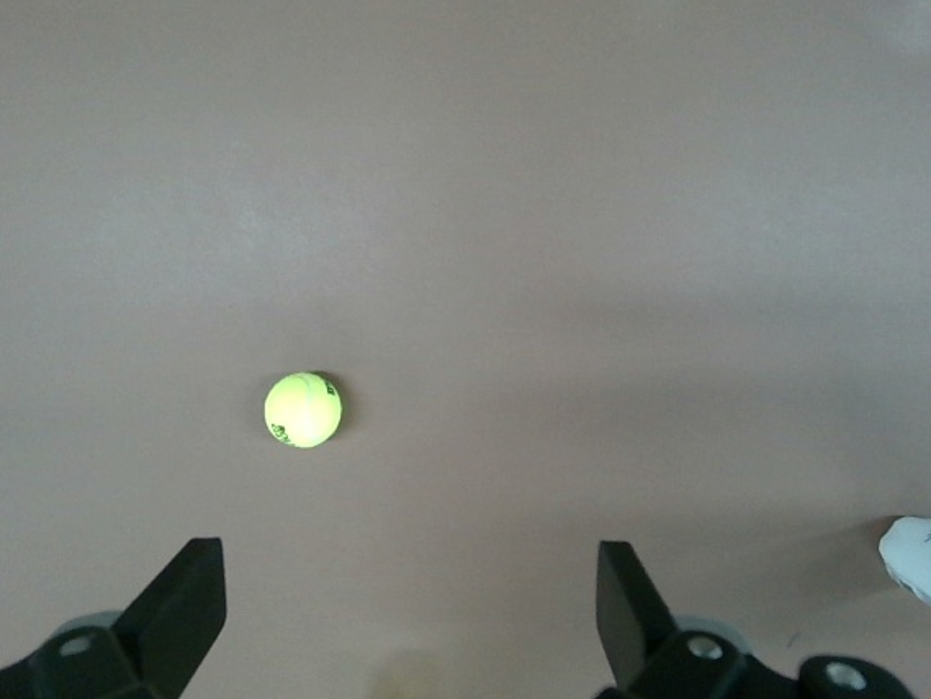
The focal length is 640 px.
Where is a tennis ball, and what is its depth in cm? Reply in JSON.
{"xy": [301, 408], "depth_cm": 55.6}
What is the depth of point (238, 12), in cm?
56.9
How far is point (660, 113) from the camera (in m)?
0.581
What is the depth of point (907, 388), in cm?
61.2
